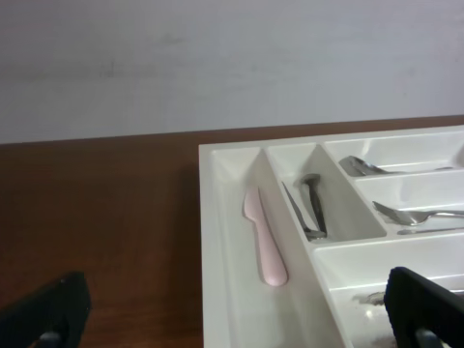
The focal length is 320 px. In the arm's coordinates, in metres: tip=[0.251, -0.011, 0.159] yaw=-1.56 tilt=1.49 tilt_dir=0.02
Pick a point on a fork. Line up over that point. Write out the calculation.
Fork: pixel (411, 217)
Spot straight below the gripper: below the picture
Gap right in the picture: about 0.202 m
Gap up in the picture: about 0.231 m
Picture right, in the arm's axes = (cos(yaw), sin(yaw)) = (cos(-1.56), sin(-1.56)) = (0.011, -1.000)
Picture up, in the arm's axes = (-sin(yaw), cos(yaw)) = (1.000, 0.011)
Move = gap right * picture right + gap up * picture up = 0.202 * (0.011, -1.000) + 0.231 * (1.000, 0.011) = (0.233, -0.199) m
Target = tip + move = (0.251, -0.011) + (0.233, -0.199) = (0.484, -0.210) m
Distance to move = sqrt(0.233^2 + (-0.199)^2) = 0.306 m
Lined up before moving (within 0.02 m)? 0.306 >= 0.02, so no
